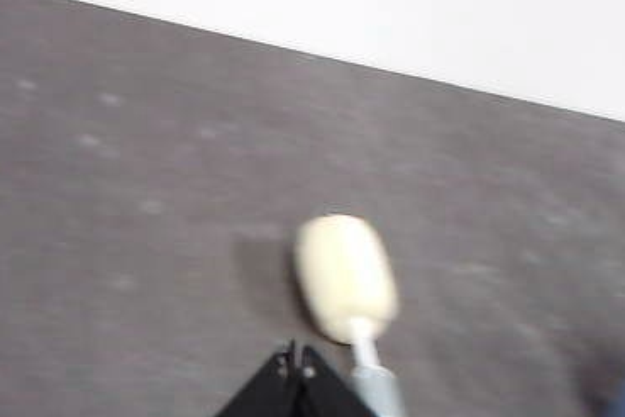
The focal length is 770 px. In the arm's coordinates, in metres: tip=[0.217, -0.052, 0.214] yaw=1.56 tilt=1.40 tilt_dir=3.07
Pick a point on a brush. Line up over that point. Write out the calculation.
Brush: pixel (349, 285)
Going straight down, the gripper lands: below the picture
Error right in the picture ≈ 0.086 m
Error up in the picture ≈ 0.261 m
Picture right, in the arm's axes = (cos(yaw), sin(yaw)) = (cos(1.56), sin(1.56)) = (0.011, 1.000)
Picture up, in the arm's axes = (-sin(yaw), cos(yaw)) = (-1.000, 0.011)
Move = error right × picture right + error up × picture up = 0.086 × (0.011, 1.000) + 0.261 × (-1.000, 0.011) = (-0.260, 0.089) m
New position = tip + move = (0.217, -0.052) + (-0.260, 0.089) = (-0.043, 0.037) m
Distance to move = √((-0.260)² + 0.089²) = 0.275 m
Lined up before the move (within 0.02 m)? 0.275 ≥ 0.02, so no
